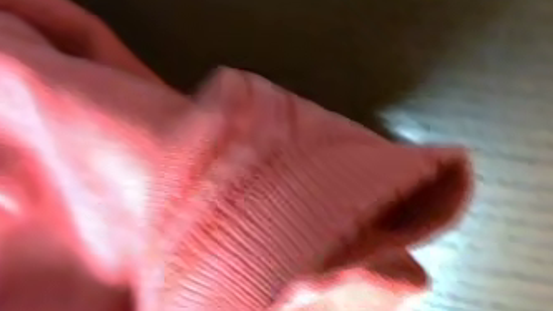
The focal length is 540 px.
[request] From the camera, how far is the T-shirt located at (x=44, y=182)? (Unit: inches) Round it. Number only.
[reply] 5
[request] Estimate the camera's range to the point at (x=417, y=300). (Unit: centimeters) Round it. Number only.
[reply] 14
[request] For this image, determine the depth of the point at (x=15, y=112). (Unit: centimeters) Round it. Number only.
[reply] 11
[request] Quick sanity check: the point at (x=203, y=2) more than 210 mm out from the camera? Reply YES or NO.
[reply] NO.
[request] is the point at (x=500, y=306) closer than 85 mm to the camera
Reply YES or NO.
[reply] NO.
